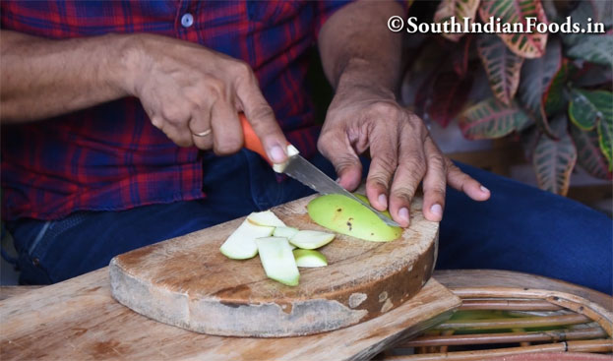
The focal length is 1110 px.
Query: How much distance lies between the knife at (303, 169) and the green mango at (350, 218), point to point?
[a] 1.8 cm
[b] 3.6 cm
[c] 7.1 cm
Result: [c]
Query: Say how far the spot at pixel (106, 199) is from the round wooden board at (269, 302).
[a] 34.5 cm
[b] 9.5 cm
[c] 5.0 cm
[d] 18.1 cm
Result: [a]
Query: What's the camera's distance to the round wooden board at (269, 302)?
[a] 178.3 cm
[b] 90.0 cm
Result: [b]
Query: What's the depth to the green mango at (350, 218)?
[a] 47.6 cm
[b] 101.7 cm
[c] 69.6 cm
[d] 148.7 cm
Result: [b]
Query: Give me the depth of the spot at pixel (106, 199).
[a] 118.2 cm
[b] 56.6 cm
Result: [a]
